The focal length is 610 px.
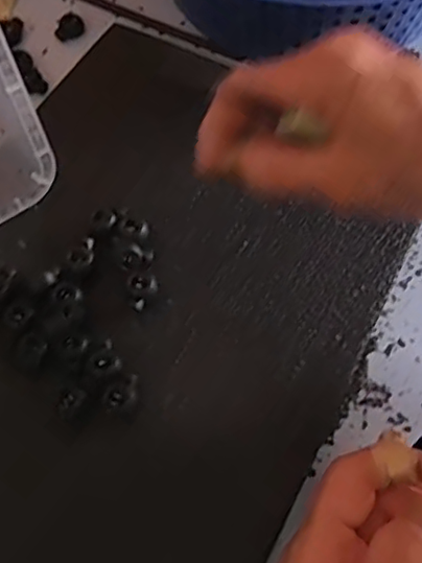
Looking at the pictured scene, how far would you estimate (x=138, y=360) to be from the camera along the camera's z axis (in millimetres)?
314

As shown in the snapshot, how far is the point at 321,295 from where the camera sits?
329mm

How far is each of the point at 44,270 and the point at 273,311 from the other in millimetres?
124

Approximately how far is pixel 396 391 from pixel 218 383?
0.090m

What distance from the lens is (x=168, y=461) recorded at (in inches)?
11.94

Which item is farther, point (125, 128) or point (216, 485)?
point (125, 128)

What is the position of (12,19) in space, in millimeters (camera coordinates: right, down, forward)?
(-145, -190, 424)

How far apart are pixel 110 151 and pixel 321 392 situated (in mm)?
247

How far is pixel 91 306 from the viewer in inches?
12.65

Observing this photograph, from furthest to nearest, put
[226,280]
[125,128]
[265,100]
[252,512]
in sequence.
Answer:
1. [125,128]
2. [226,280]
3. [252,512]
4. [265,100]

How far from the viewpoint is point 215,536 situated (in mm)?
294

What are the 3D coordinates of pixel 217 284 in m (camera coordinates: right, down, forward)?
(0.004, 0.001, 0.333)

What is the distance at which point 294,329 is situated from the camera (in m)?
0.320

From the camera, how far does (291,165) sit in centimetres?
23.4

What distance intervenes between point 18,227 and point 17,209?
11 mm

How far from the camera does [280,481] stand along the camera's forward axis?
0.302 m

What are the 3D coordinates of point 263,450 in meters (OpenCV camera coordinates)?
(0.025, 0.081, 0.307)

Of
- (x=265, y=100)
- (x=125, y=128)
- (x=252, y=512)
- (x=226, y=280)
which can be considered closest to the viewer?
(x=265, y=100)

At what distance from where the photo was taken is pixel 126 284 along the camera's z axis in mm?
321

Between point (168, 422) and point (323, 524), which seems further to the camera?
point (168, 422)

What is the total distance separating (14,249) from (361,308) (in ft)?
0.637

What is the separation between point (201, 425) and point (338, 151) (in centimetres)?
15.6

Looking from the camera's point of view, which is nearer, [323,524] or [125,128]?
[323,524]
